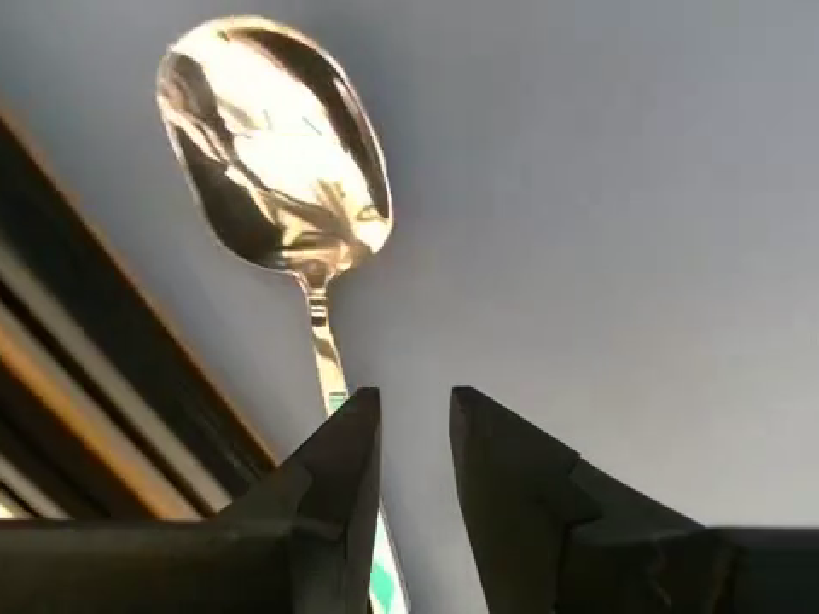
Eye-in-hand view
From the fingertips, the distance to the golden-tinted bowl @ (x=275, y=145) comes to 0.06 m.
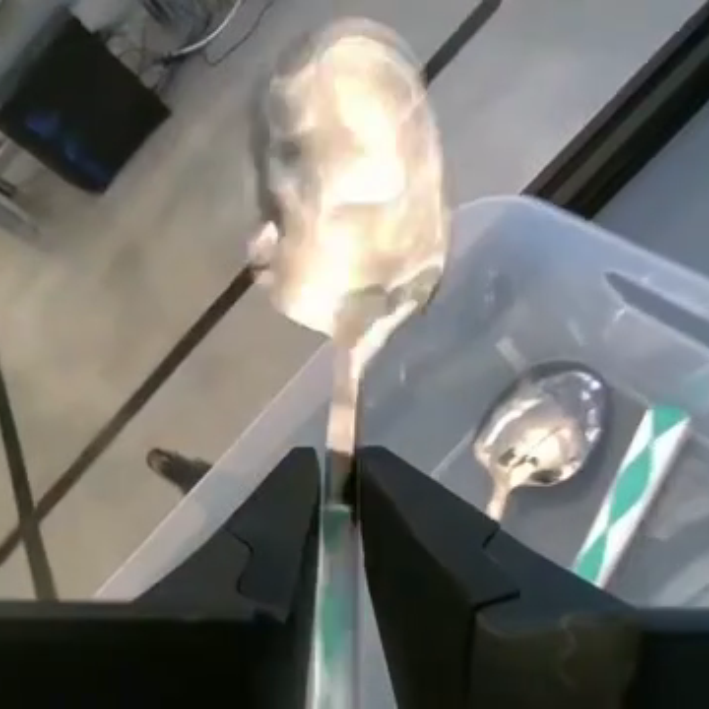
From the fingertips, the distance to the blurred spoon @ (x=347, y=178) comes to 0.05 m.
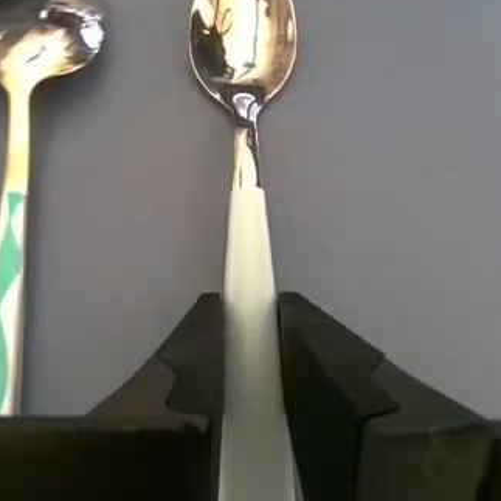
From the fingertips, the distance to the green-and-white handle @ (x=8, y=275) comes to 0.05 m.
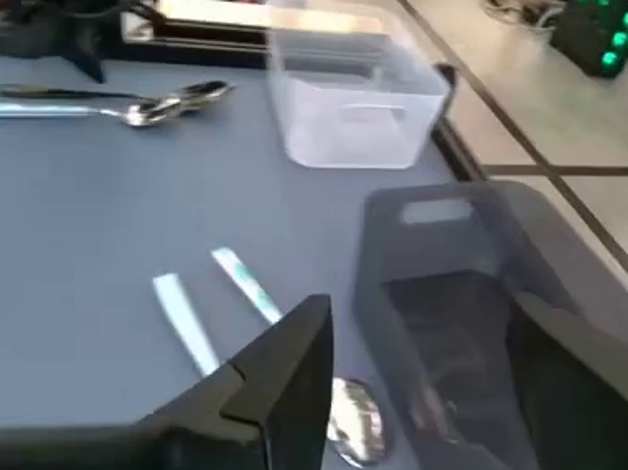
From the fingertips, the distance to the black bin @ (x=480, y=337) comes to 0.28 m.
